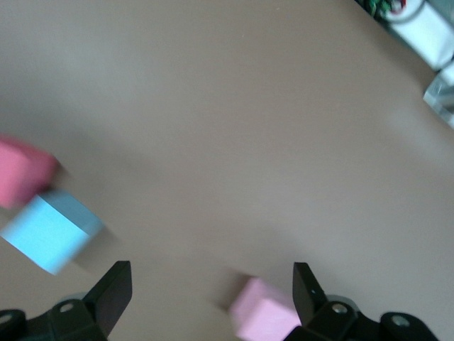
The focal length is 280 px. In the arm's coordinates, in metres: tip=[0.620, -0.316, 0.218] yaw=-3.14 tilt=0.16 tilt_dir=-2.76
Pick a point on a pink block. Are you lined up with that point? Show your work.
Pink block: at (262, 316)
Where the gripper would land: (198, 213)
Error right in the picture ≈ 0.074 m
Error up in the picture ≈ -0.120 m
Picture right, in the arm's axes = (cos(yaw), sin(yaw)) = (cos(-3.14), sin(-3.14)) = (-1.000, -0.002)
Picture up, in the arm's axes = (-sin(yaw), cos(yaw)) = (0.002, -1.000)
Move = error right × picture right + error up × picture up = 0.074 × (-1.000, -0.002) + (-0.120) × (0.002, -1.000) = (-0.074, 0.120) m
Goal = tip + move = (0.620, -0.316) + (-0.074, 0.120) = (0.546, -0.196) m
Distance to move = √((-0.074)² + 0.120²) = 0.141 m
Lined up (within 0.02 m)? 0.141 ≥ 0.02, so no
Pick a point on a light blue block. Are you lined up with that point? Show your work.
Light blue block: at (45, 230)
Where the gripper would land: (198, 213)
Error right in the picture ≈ -0.171 m
Error up in the picture ≈ -0.001 m
Picture right, in the arm's axes = (cos(yaw), sin(yaw)) = (cos(-3.14), sin(-3.14)) = (-1.000, -0.002)
Picture up, in the arm's axes = (-sin(yaw), cos(yaw)) = (0.002, -1.000)
Move = error right × picture right + error up × picture up = -0.171 × (-1.000, -0.002) + (-0.001) × (0.002, -1.000) = (0.171, 0.001) m
Goal = tip + move = (0.620, -0.316) + (0.171, 0.001) = (0.791, -0.315) m
Distance to move = √(0.171² + 0.001²) = 0.171 m
Lined up (within 0.02 m)? 0.171 ≥ 0.02, so no
